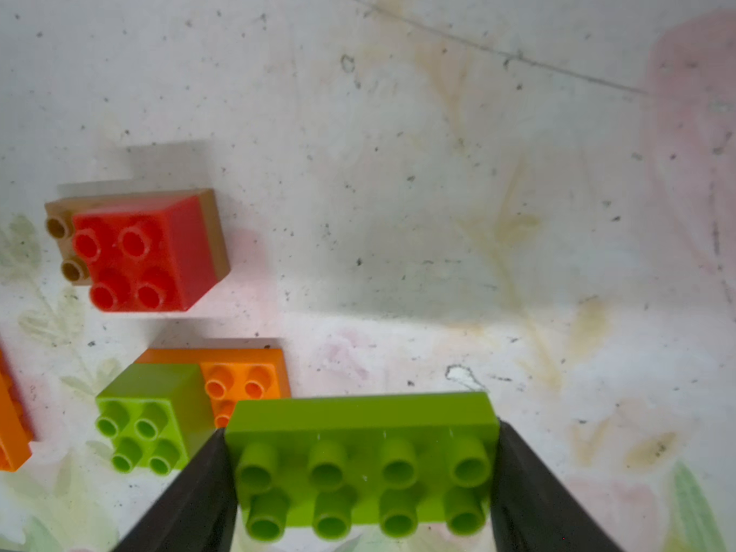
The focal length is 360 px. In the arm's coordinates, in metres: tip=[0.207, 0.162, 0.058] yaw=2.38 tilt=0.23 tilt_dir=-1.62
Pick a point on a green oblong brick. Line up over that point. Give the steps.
Green oblong brick: at (360, 474)
Where the gripper would land: (360, 445)
Error right in the image ≈ 0.001 m
Error up in the image ≈ 0.001 m
Image right, in the arm's axes = (cos(yaw), sin(yaw)) = (cos(2.38), sin(2.38)) = (-0.724, 0.690)
Image up, in the arm's axes = (-sin(yaw), cos(yaw)) = (-0.690, -0.724)
Move = error right * image right + error up * image up = 0.001 * (-0.724, 0.690) + 0.001 * (-0.690, -0.724) = (-0.001, 0.000) m
New position = tip + move = (0.207, 0.162) + (-0.001, 0.000) = (0.206, 0.162) m
Distance to move = sqrt((-0.001)^2 + 0.000^2) = 0.001 m
Lined up already (within 0.02 m)? 0.001 < 0.02, so yes
